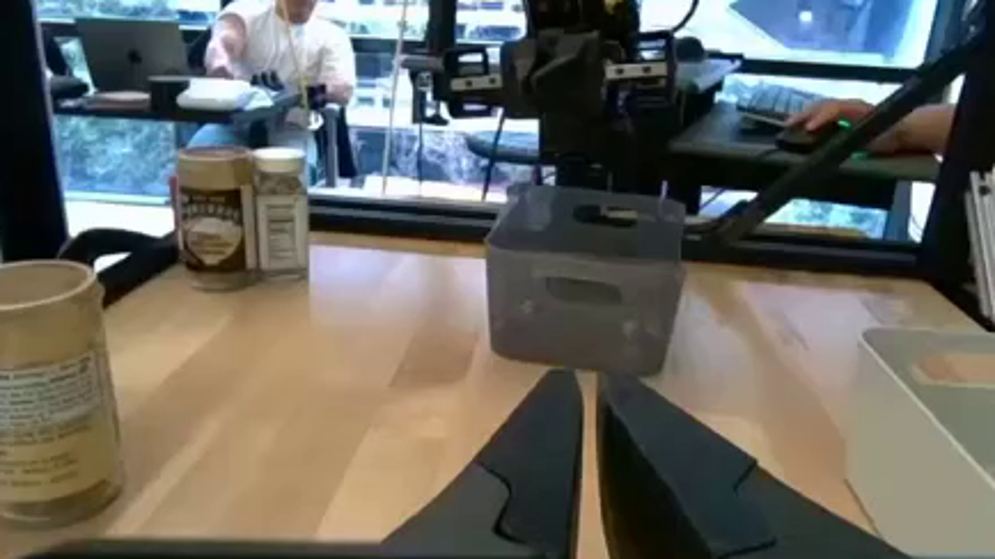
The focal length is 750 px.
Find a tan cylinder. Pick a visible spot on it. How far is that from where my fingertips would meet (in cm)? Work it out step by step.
Where the fingertips would meet: at (566, 405), depth ≈ 11.0 cm
Tan cylinder: at (24, 310), depth ≈ 30.2 cm
Forward = object depth − fingertip depth = 30.2 − 11.0 = 19.2 cm
Right of the fingertips ≈ -20.4 cm
Down from the fingertips ≈ -0.5 cm
Distance = √(forward² + right² + down²) = √(19.2² + (-20.4)² + (-0.5)²) = 28.0 cm
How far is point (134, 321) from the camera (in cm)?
54.8
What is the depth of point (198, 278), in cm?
60.8
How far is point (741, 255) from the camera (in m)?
0.75
